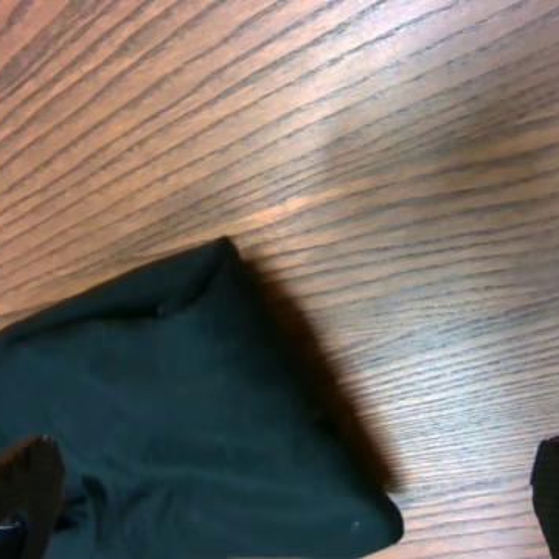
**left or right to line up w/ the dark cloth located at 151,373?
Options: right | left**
left

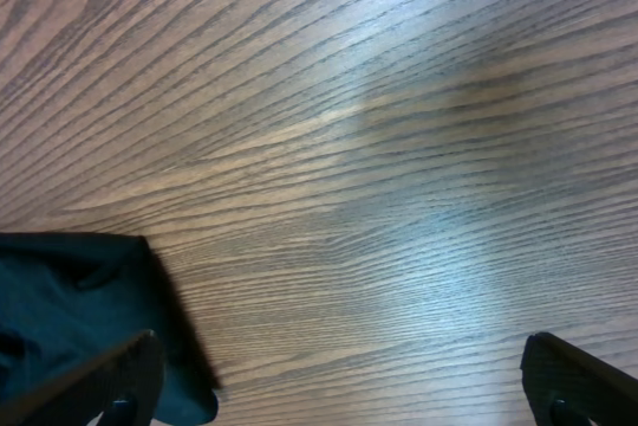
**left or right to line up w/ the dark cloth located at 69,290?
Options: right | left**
left

